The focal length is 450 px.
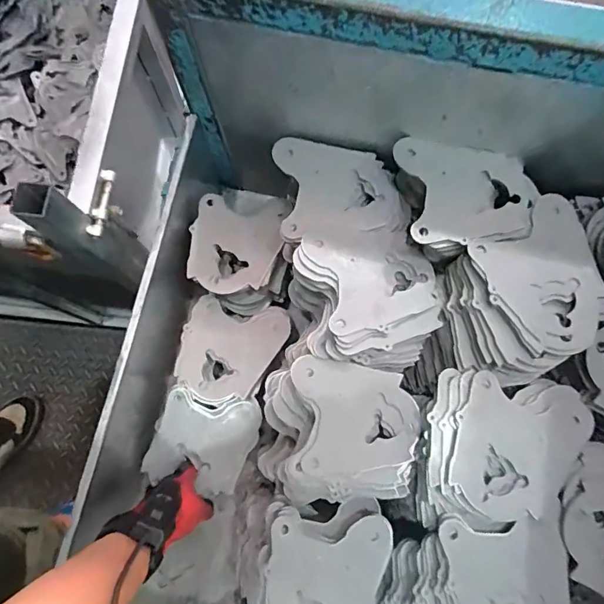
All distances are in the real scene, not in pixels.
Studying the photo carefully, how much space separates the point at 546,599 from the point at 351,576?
0.665ft

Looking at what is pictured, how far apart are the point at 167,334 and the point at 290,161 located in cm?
32.9

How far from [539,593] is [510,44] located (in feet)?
1.782

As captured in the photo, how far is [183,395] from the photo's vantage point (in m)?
0.637

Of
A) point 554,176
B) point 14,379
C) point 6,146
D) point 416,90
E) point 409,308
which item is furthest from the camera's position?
point 6,146

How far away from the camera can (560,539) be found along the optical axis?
1.565 ft

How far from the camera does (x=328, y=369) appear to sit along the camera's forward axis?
1.724ft

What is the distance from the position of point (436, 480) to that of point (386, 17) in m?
0.451

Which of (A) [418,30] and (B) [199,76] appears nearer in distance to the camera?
(A) [418,30]

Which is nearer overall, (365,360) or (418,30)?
(418,30)

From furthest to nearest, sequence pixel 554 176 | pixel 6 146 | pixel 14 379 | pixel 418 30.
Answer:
pixel 6 146
pixel 14 379
pixel 554 176
pixel 418 30

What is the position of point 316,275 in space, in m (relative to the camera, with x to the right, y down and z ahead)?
(0.017, -0.031, 0.527)

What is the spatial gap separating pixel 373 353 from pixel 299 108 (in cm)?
31.7

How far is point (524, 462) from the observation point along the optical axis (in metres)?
0.488

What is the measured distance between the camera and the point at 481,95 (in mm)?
458

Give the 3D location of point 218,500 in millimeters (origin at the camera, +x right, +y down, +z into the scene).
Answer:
(-124, 297, 666)

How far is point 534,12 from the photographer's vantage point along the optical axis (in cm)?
40.3

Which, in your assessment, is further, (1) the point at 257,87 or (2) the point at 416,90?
(1) the point at 257,87

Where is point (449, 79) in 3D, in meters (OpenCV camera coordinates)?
(0.146, -0.221, 0.442)

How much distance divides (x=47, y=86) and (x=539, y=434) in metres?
1.421

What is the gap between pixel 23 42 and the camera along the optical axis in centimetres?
130.8

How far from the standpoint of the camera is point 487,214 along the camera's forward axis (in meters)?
0.515

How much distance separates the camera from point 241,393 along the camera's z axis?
24.05 inches
